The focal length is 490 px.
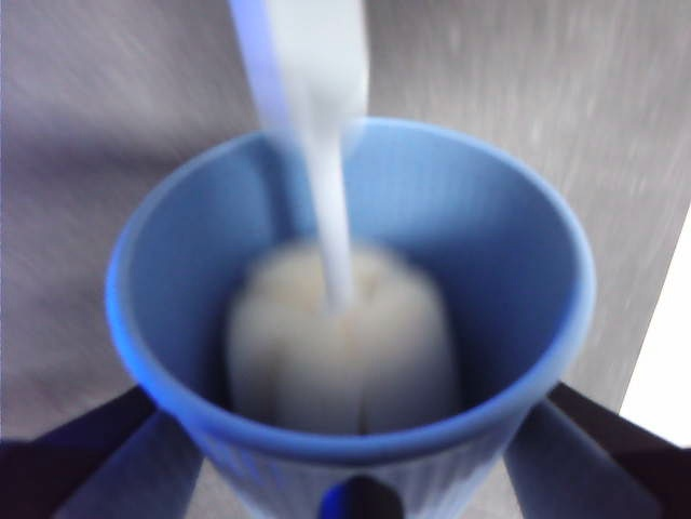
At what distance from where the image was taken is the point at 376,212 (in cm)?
12.4

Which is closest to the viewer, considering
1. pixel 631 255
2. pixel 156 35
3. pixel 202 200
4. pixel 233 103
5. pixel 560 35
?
pixel 202 200

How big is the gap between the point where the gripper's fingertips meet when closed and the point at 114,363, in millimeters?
90

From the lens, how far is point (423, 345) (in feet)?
0.355

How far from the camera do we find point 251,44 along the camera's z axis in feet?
0.533

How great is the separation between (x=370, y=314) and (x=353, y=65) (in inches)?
4.27

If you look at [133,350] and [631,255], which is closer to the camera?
[133,350]

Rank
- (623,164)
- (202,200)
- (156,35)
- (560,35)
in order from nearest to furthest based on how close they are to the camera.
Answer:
(202,200) < (156,35) < (560,35) < (623,164)

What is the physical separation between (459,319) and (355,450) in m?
0.070

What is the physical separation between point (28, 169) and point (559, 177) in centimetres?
32.5

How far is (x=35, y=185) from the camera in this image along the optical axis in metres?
0.135

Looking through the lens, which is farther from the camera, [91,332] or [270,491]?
[91,332]

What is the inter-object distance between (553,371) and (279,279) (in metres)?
0.066

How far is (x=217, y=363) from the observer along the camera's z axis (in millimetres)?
109

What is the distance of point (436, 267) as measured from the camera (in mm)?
125

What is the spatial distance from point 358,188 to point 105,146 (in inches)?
3.12

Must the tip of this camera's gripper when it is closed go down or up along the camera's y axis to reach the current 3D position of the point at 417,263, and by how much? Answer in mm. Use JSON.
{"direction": "up", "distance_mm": 25}

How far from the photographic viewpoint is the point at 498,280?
0.109 m

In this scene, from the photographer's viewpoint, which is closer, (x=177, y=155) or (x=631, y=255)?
(x=177, y=155)

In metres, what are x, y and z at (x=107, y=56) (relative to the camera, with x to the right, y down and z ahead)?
(-0.069, -0.056, 0.136)

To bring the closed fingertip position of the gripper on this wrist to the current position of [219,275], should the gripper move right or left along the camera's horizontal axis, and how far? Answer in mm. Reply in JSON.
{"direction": "left", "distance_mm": 30}

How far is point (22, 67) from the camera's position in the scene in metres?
0.124

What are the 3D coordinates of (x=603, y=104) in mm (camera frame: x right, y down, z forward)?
(184, -113, 361)

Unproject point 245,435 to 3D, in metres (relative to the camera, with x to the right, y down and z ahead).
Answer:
(-0.013, 0.022, 0.060)

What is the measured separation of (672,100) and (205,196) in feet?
1.657

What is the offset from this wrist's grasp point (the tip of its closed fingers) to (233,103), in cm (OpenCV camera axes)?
(-4.1, -7.9, 3.2)

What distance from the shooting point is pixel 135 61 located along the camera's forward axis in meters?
0.142
